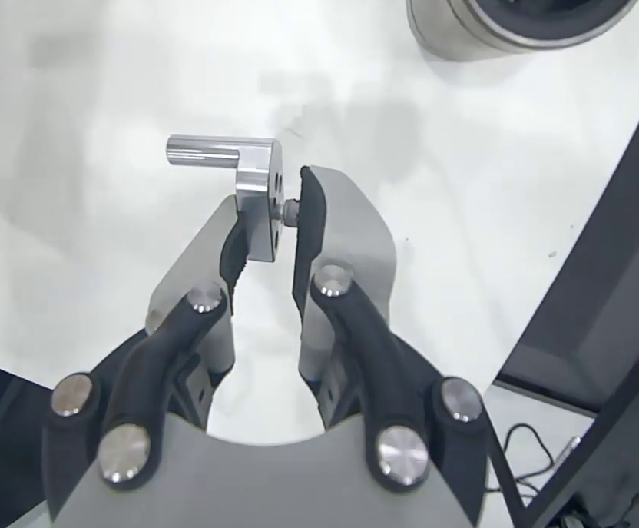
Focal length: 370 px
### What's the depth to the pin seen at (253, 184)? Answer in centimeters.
about 10.8 centimeters

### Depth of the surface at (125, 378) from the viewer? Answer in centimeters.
about 7.0 centimeters

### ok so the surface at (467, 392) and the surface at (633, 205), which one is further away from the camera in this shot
the surface at (633, 205)

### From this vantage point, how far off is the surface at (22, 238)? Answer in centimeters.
about 21.2 centimeters

